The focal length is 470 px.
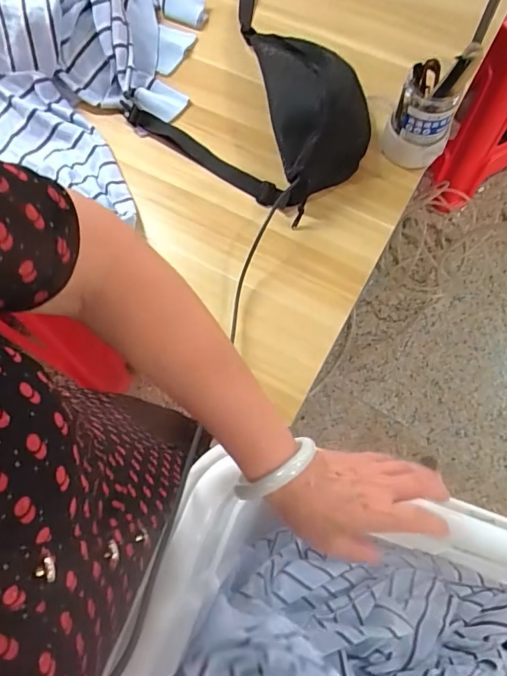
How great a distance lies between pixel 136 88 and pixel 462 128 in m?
0.920

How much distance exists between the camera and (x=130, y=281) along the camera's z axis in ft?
0.862

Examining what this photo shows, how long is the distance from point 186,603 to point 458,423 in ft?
3.376

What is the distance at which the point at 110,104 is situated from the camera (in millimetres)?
712

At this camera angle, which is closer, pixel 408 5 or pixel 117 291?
pixel 117 291

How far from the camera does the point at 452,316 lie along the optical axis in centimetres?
134.0

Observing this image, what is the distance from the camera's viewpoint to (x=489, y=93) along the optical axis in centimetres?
113.8

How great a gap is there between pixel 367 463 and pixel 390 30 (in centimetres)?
77.6

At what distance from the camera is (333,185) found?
0.653 meters

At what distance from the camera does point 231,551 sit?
2.188ft

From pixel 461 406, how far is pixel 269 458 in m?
1.093

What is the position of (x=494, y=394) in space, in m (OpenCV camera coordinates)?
(0.649, 0.154, 1.271)

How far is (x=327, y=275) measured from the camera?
622 millimetres

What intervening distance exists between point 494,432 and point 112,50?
1.205m

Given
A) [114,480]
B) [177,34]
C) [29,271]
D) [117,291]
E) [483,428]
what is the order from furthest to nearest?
[483,428] → [177,34] → [114,480] → [117,291] → [29,271]

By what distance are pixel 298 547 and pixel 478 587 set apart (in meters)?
0.282

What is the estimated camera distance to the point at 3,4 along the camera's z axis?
0.627 m

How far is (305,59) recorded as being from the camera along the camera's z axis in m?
0.670

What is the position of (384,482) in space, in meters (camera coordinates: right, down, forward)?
(0.099, 0.109, 0.356)

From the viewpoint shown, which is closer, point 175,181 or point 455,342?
point 175,181

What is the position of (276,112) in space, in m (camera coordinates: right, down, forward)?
(0.031, -0.308, 0.644)

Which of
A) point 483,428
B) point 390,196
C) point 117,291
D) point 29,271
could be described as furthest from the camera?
point 483,428

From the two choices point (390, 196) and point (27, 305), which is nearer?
point (27, 305)
